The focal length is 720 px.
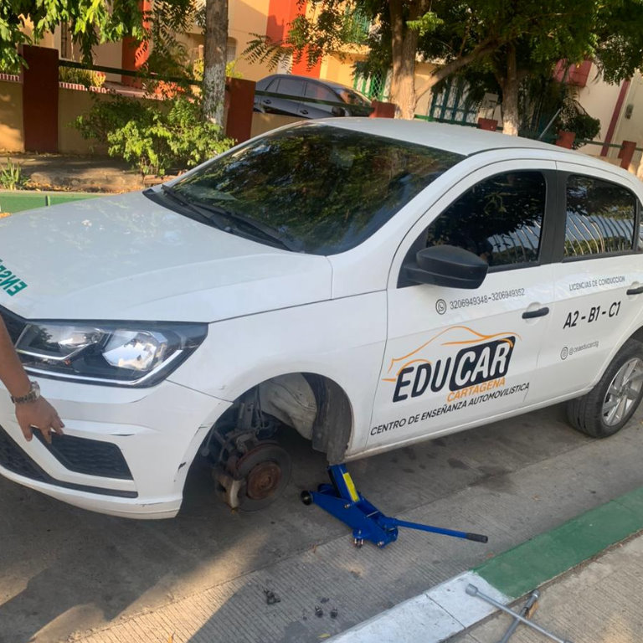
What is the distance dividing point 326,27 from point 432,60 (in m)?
4.58

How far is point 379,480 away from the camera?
3975 mm

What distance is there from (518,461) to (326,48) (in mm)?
8597

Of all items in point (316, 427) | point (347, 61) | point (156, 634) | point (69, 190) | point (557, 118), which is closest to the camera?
point (156, 634)

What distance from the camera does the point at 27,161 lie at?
9.13 m

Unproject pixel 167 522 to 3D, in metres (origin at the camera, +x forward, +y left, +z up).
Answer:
(3.35, 0.72, -0.94)

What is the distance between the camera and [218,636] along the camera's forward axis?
2.71 meters

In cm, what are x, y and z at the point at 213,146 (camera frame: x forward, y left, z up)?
(834, 126, 203)

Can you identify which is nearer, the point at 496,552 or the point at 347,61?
the point at 496,552

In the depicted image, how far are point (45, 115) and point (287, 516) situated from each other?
26.1ft

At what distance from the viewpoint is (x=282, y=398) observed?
3262 millimetres

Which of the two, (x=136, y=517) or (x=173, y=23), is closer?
(x=136, y=517)

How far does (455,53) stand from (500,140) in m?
9.82

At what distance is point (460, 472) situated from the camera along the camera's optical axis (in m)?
4.23

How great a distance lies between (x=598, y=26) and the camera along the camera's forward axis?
10422mm

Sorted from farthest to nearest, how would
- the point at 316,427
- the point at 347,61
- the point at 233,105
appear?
the point at 347,61 > the point at 233,105 > the point at 316,427

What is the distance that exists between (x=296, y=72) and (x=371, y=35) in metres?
10.4

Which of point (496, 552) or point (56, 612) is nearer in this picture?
point (56, 612)

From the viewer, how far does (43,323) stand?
102 inches

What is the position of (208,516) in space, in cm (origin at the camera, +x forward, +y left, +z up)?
(344, 54, -94)

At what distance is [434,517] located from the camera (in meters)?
3.71

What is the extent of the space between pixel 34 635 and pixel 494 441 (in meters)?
3.04

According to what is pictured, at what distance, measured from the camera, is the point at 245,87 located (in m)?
11.2
